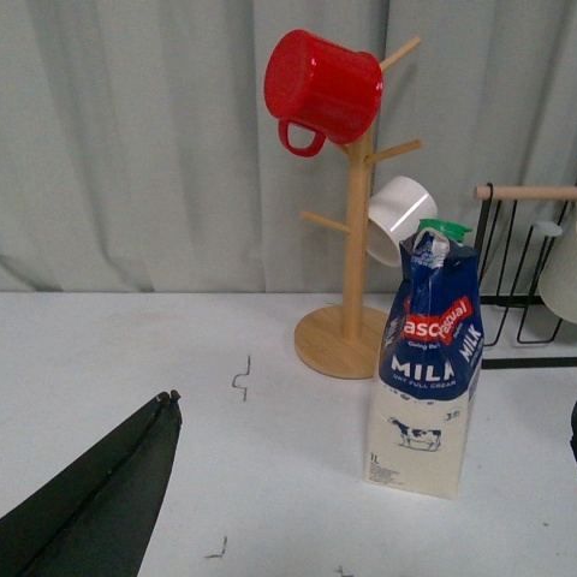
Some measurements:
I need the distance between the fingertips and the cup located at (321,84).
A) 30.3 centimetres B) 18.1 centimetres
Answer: A)
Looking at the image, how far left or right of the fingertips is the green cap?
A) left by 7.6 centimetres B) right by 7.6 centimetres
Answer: B)
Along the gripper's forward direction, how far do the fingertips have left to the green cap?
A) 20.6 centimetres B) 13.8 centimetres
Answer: A)
